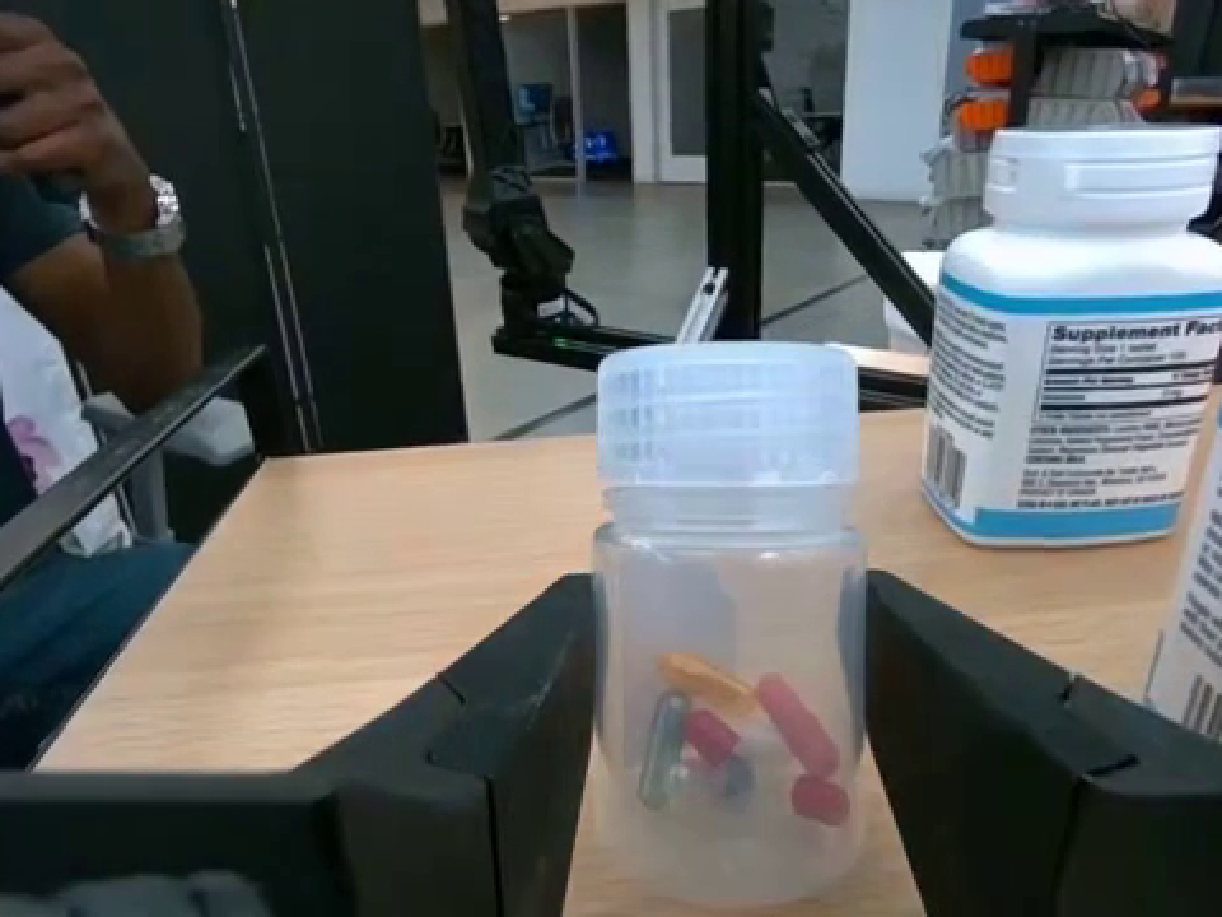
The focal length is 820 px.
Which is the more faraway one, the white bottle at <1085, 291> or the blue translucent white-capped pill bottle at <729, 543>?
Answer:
The white bottle
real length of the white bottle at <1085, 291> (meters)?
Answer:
0.080 m
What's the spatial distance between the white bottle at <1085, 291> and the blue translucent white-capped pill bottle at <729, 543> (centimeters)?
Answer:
10.4 cm
